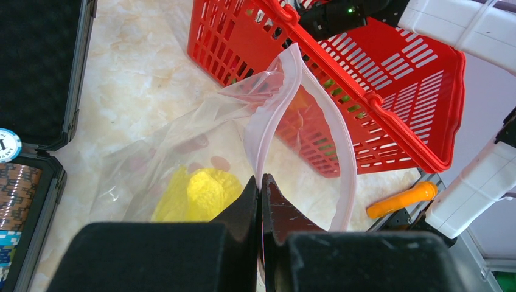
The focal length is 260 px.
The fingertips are 297 millimetres off the work surface.
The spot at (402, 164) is 188 millimetres above the work surface.
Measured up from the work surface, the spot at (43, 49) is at 110 millimetres.
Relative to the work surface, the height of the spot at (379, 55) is 128 millimetres.
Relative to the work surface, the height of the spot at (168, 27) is 0 millimetres.
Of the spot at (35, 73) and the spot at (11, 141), the spot at (35, 73) is higher.
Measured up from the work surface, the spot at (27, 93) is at 77 millimetres.
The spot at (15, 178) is 67 millimetres above the work surface.
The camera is 427 millimetres above the work surface.
